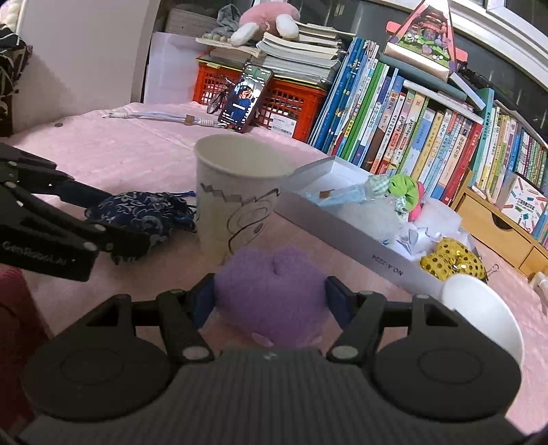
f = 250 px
Given the point at (x=457, y=89) and the point at (x=366, y=316), the farther one from the lens is the point at (x=457, y=89).
The real-world distance between the point at (x=212, y=185) and the point at (x=457, y=89) is approximately 0.565m.
Measured from the camera, the closer of the point at (x=323, y=56) and the point at (x=408, y=405) is the point at (x=408, y=405).
The distance between the lens and the point at (x=71, y=221) is 0.101m.
